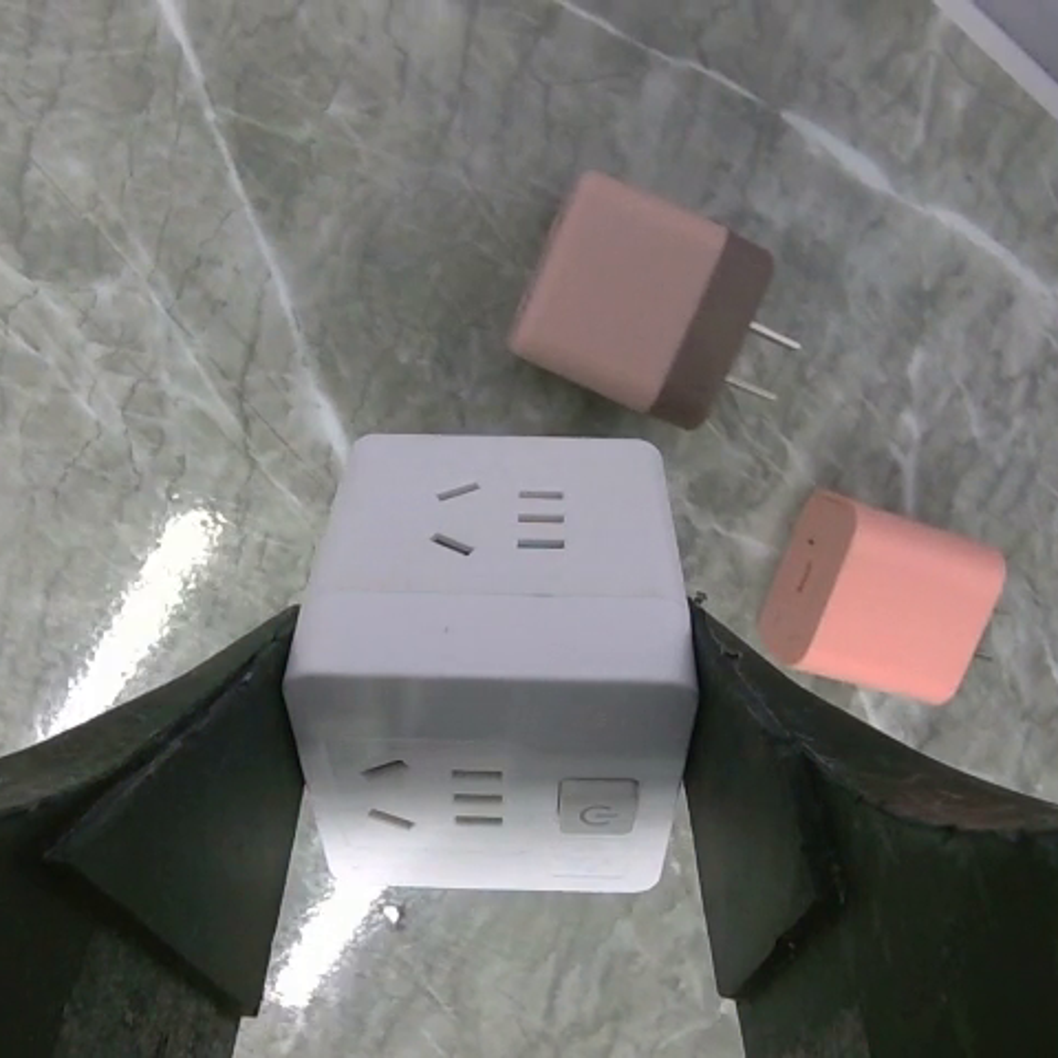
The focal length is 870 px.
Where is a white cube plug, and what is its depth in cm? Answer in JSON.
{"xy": [492, 673], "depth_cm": 11.9}
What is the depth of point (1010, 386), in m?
0.22
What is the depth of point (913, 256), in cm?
21.0
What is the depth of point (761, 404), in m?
0.21
